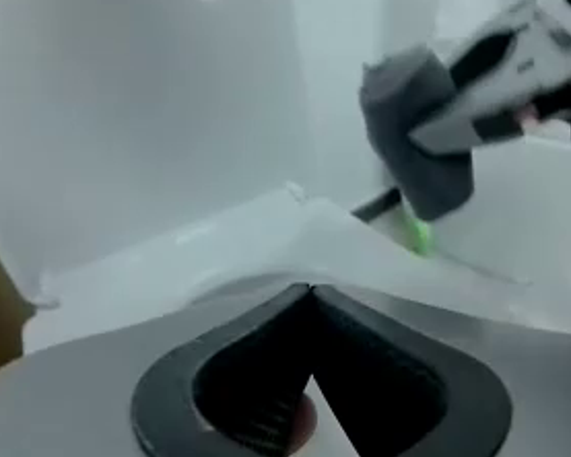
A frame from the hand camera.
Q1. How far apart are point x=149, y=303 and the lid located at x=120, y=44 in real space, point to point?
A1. 241 millimeters

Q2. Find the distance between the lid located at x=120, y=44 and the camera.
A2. 232 millimeters

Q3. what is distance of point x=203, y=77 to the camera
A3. 285 millimeters

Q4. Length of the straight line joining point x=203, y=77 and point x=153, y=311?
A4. 232 millimeters

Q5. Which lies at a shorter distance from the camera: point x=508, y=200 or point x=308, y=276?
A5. Point x=308, y=276

